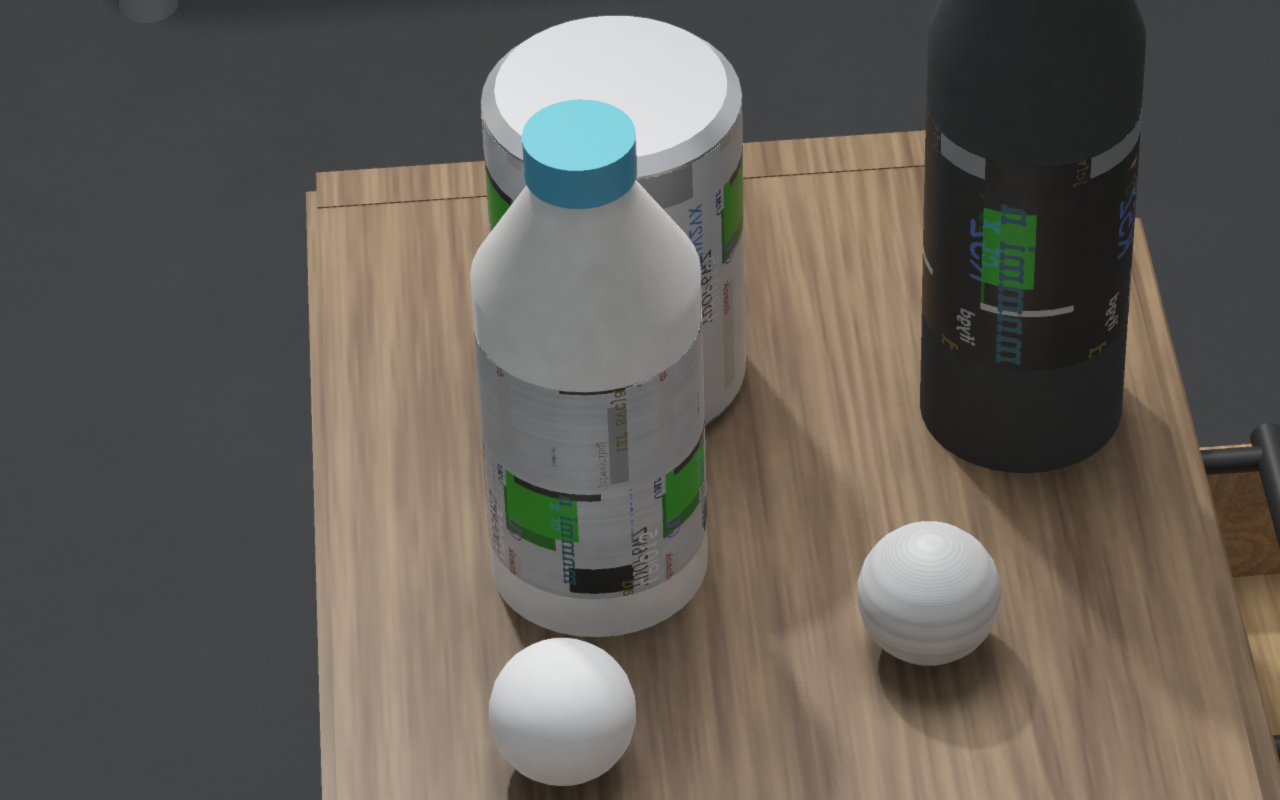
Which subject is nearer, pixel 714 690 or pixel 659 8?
pixel 714 690

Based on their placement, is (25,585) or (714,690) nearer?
(714,690)

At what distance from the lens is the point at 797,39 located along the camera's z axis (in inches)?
79.21

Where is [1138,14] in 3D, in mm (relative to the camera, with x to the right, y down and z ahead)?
(137, -106, 1164)

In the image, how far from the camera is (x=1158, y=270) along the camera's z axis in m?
1.88

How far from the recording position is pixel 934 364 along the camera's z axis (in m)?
1.24

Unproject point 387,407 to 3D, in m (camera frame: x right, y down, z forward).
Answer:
(-0.075, 0.002, 1.270)

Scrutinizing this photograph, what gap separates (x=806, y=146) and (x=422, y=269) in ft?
0.44

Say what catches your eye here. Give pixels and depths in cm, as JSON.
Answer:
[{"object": "ball", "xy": [929, 593], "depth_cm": 115.7}]

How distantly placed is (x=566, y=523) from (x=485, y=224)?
0.19m

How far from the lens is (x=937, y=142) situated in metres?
1.18

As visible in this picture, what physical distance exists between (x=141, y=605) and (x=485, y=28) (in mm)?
407

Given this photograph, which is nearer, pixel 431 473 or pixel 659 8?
pixel 431 473

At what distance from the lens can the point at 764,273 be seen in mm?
1311

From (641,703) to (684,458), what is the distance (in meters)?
0.07

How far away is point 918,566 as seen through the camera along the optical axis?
115.9cm

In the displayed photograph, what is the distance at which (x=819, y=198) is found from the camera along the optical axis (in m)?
1.34

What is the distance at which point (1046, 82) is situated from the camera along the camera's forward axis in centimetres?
114.6
